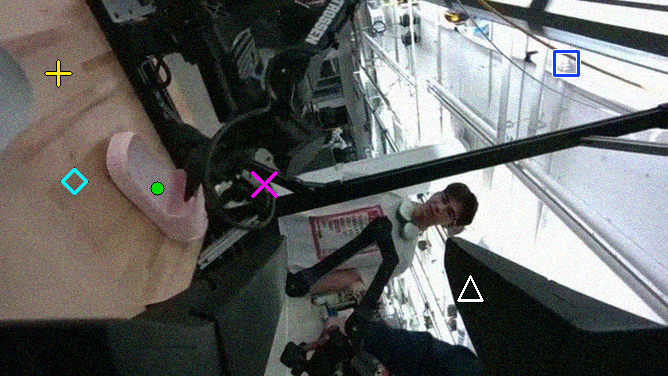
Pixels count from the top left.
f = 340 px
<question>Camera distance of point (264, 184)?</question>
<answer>0.524 m</answer>
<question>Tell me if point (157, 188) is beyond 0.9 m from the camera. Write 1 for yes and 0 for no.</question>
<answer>0</answer>
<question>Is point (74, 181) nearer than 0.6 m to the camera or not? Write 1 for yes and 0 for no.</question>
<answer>1</answer>
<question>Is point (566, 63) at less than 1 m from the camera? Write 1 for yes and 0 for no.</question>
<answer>0</answer>
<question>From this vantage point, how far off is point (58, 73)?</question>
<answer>0.398 m</answer>
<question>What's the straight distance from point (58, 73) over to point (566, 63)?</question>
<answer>3.251 m</answer>
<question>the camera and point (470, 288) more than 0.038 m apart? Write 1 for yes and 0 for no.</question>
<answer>1</answer>
